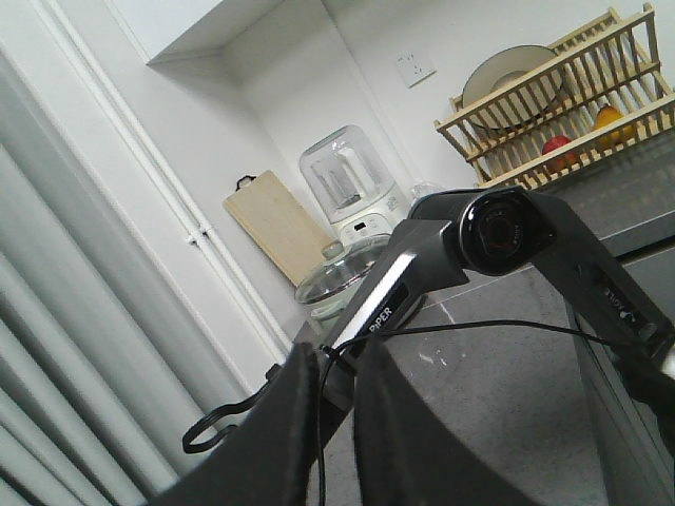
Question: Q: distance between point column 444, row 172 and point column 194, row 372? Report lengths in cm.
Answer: 86.0 centimetres

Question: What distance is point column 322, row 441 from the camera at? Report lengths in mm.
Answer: 340 millimetres

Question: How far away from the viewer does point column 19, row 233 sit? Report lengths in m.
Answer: 0.807 metres

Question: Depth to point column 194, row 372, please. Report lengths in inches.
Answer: 37.9 inches

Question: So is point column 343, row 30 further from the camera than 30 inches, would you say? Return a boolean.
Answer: true

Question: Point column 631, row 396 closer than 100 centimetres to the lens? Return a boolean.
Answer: true

